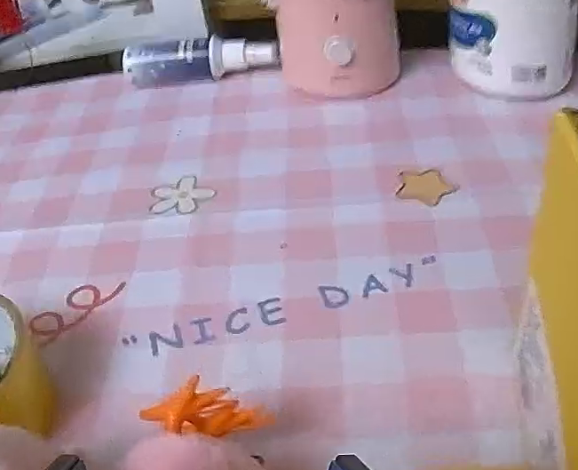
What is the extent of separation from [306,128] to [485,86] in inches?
5.08

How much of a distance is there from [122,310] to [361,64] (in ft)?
0.775

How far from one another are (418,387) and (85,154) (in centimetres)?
28.6

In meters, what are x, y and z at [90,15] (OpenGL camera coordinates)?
(-0.200, 0.233, -0.646)

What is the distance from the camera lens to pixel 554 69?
422 millimetres

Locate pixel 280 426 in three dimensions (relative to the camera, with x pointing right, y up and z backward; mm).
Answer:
(-3, -76, -260)

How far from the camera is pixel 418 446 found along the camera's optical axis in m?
0.246

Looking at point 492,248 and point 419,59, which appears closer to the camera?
point 492,248

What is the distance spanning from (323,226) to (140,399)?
0.445 ft

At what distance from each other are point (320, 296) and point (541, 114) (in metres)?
0.222

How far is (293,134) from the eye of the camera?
42.7 centimetres

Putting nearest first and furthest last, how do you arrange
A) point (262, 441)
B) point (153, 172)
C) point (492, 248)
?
point (262, 441) → point (492, 248) → point (153, 172)

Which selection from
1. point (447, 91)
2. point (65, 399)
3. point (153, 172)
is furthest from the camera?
point (447, 91)

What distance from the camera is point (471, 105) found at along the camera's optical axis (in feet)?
1.437

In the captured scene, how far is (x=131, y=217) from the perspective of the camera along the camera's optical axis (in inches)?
14.86

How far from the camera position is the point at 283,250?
34.1cm

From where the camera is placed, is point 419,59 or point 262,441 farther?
point 419,59

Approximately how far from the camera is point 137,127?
1.503 feet

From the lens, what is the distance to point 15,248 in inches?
14.47

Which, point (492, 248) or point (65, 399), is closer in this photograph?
point (65, 399)

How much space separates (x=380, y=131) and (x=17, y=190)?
0.791ft

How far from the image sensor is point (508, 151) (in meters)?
0.392

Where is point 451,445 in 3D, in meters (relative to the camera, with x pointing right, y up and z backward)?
(0.065, -0.080, -0.245)
